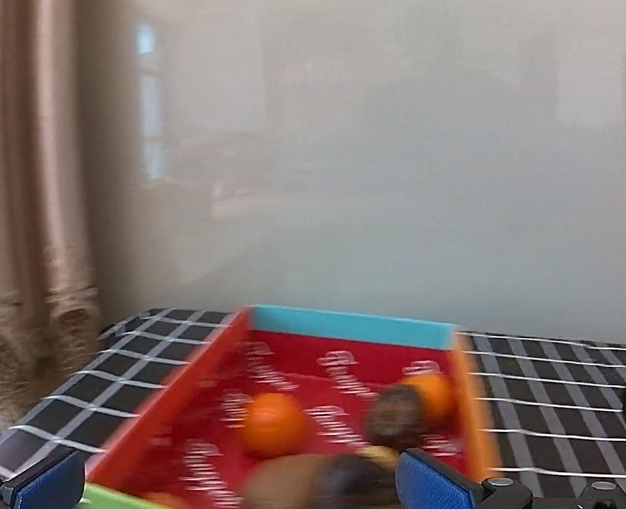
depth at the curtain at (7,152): 0.46 meters
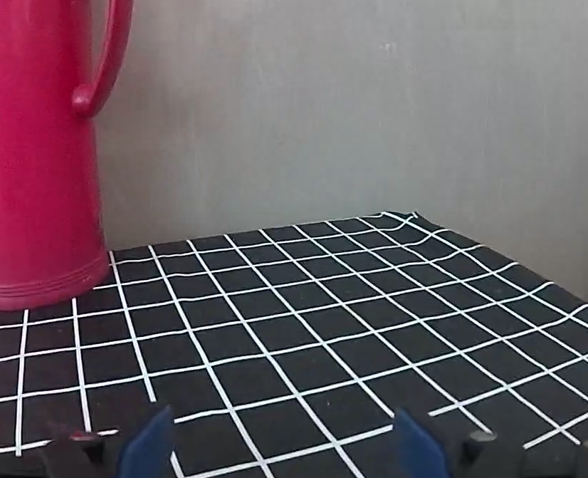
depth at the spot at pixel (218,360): 0.32 meters
